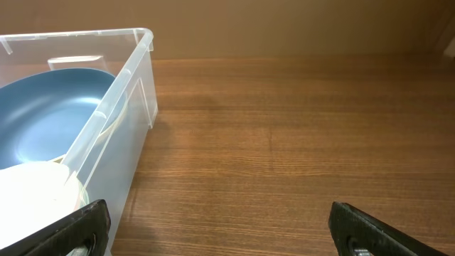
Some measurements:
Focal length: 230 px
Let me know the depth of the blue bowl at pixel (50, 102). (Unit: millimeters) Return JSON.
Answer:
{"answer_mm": 367}
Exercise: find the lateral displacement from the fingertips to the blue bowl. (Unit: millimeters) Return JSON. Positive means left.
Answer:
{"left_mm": 283}
